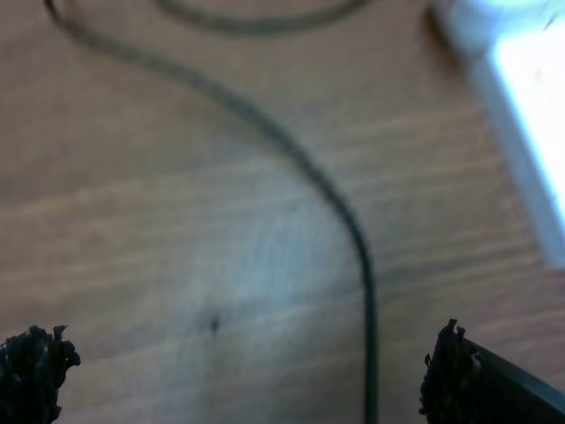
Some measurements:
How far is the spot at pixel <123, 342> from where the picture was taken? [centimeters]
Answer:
18.3 centimeters
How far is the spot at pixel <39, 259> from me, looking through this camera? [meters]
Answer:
0.194 meters
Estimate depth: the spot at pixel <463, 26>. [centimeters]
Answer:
17.5 centimeters
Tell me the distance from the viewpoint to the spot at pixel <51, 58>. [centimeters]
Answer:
22.1 centimeters
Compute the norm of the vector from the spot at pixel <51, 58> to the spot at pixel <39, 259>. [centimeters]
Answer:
12.4 centimeters
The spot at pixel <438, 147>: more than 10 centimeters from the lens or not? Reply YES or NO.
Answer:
YES
